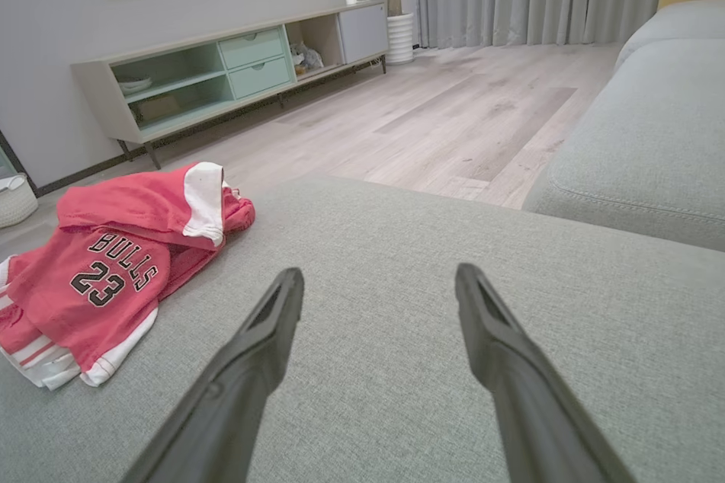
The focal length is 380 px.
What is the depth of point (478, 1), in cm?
334.5
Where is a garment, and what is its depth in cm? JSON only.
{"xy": [66, 300], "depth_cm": 31.8}
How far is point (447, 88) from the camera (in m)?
2.364
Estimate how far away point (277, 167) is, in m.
1.648
